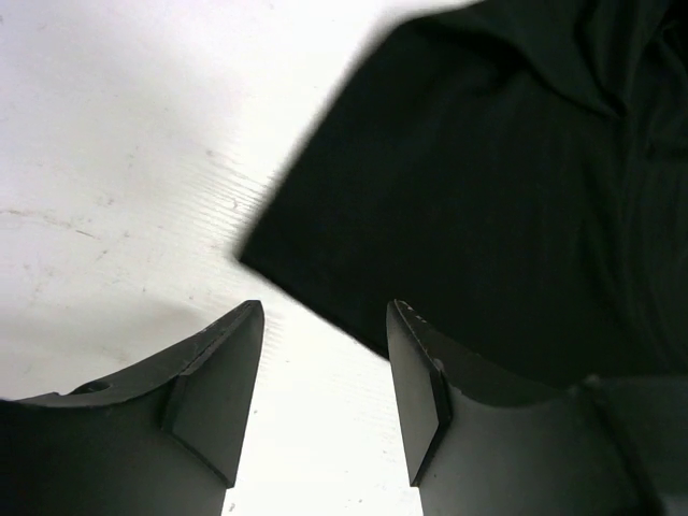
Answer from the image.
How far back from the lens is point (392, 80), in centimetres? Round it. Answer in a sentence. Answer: The depth is 23 centimeters.
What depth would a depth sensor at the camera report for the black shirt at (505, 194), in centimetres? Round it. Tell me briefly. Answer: Depth: 27 centimeters.
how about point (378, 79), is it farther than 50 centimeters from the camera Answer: no
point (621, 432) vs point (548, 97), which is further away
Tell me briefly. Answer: Point (548, 97), I'd say.
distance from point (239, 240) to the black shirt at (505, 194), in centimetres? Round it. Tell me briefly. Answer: Approximately 18 centimeters.
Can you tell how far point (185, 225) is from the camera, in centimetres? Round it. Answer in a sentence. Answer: Its depth is about 18 centimeters.
